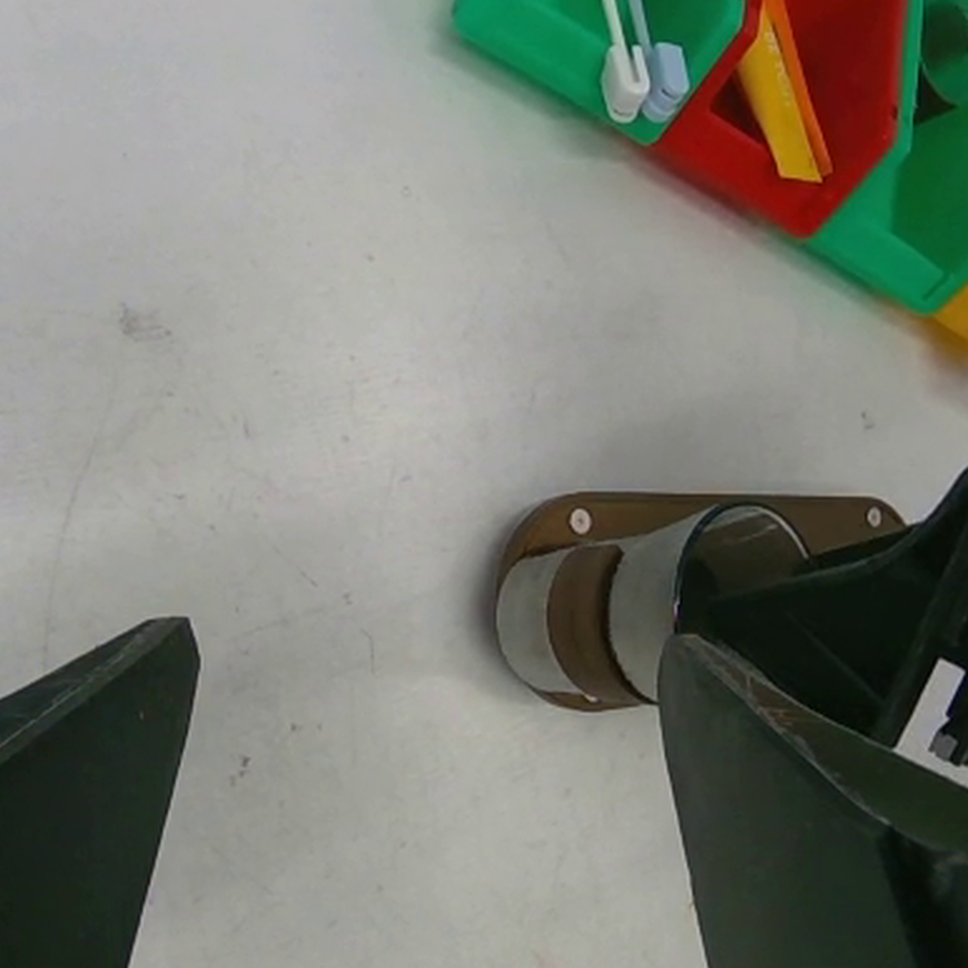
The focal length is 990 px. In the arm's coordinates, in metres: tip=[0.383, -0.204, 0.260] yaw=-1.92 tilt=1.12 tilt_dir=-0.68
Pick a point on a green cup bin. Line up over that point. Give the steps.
Green cup bin: pixel (515, 16)
Going straight down, the gripper lands at: (66, 656)
Gap right in the picture ≈ 0.159 m
Gap up in the picture ≈ 0.282 m
Picture right, in the arm's axes = (cos(yaw), sin(yaw)) = (cos(-1.92), sin(-1.92)) = (-0.342, -0.940)
Picture up, in the arm's axes = (-sin(yaw), cos(yaw)) = (0.940, -0.342)
Move = gap right * picture right + gap up * picture up = 0.159 * (-0.342, -0.940) + 0.282 * (0.940, -0.342) = (0.211, -0.246) m
Goal = tip + move = (0.383, -0.204) + (0.211, -0.246) = (0.594, -0.450) m
Distance to move = sqrt(0.211^2 + (-0.246)^2) = 0.324 m
Already lined up (within 0.02 m)? 0.324 >= 0.02, so no
